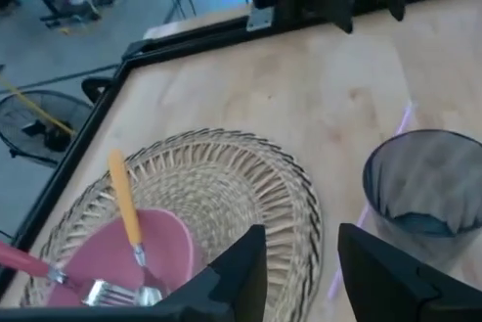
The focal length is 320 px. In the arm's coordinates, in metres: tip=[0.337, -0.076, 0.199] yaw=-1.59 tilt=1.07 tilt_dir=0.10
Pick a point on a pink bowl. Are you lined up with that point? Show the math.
Pink bowl: pixel (103, 260)
Spot straight below the gripper: below the image
Error right in the image ≈ -0.228 m
Error up in the image ≈ 0.092 m
Image right, in the arm's axes = (cos(yaw), sin(yaw)) = (cos(-1.59), sin(-1.59)) = (-0.019, -1.000)
Image up, in the arm's axes = (-sin(yaw), cos(yaw)) = (1.000, -0.019)
Move = error right × image right + error up × image up = -0.228 × (-0.019, -1.000) + 0.092 × (1.000, -0.019) = (0.096, 0.226) m
Target = tip + move = (0.337, -0.076) + (0.096, 0.226) = (0.433, 0.150) m
Length of the move = √(0.096² + 0.226²) = 0.246 m
Lined up (within 0.02 m)? 0.246 ≥ 0.02, so no
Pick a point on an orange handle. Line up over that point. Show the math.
Orange handle: pixel (115, 158)
Spot straight below the gripper: below the image
Error right in the image ≈ -0.194 m
Error up in the image ≈ 0.168 m
Image right, in the arm's axes = (cos(yaw), sin(yaw)) = (cos(-1.59), sin(-1.59)) = (-0.019, -1.000)
Image up, in the arm's axes = (-sin(yaw), cos(yaw)) = (1.000, -0.019)
Move = error right × image right + error up × image up = -0.194 × (-0.019, -1.000) + 0.168 × (1.000, -0.019) = (0.172, 0.191) m
Target = tip + move = (0.337, -0.076) + (0.172, 0.191) = (0.509, 0.115) m
Length of the move = √(0.172² + 0.191²) = 0.257 m
Lined up before the move (within 0.02 m)? 0.257 ≥ 0.02, so no
